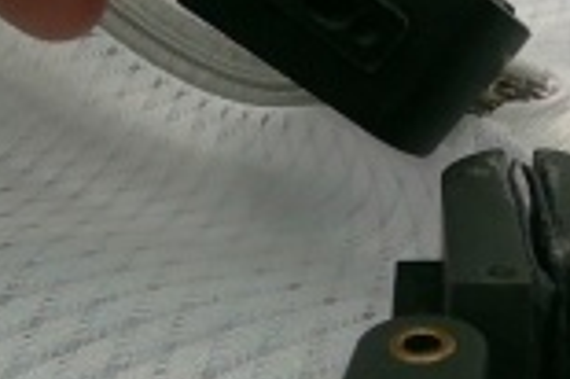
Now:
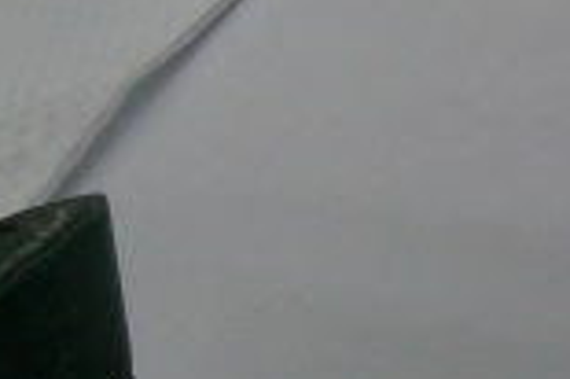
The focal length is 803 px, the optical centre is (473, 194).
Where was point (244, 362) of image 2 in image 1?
out of view
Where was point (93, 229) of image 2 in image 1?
on the gripper
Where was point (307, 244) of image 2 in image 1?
out of view
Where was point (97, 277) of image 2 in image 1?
on the gripper
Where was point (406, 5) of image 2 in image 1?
out of view
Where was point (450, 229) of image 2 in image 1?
out of view
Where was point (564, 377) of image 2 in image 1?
out of view
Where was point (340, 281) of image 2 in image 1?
out of view
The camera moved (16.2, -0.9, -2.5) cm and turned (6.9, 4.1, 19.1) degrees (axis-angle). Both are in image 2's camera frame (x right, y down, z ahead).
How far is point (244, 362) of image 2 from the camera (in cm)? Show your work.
Same point in image 1: out of view, so can't triangulate
Estimated depth ≈ 16.6 cm
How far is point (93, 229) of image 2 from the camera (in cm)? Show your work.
Same point in image 1: it moves with the camera, so can't triangulate
Estimated depth ≈ 8.6 cm
